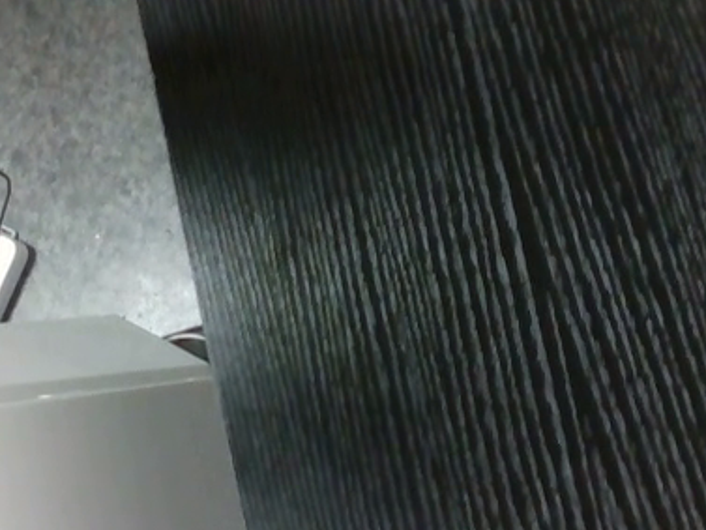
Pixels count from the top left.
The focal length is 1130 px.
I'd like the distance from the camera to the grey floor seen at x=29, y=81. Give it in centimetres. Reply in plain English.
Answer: Along the camera's viewing axis, the grey floor seen at x=29, y=81 is 129.7 centimetres out.
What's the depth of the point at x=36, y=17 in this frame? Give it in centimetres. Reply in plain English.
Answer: From the viewpoint of this photo, the point at x=36, y=17 is 130.9 centimetres away.
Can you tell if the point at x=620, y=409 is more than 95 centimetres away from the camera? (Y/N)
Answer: N.
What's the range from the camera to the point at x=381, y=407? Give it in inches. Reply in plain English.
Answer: The point at x=381, y=407 appears at a camera distance of 16.9 inches.
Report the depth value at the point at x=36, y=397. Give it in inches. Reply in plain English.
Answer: From the viewpoint of this photo, the point at x=36, y=397 is 29.9 inches away.
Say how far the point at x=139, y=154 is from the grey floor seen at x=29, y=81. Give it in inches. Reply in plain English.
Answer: The estimated distance from the grey floor seen at x=29, y=81 to the point at x=139, y=154 is 6.8 inches.
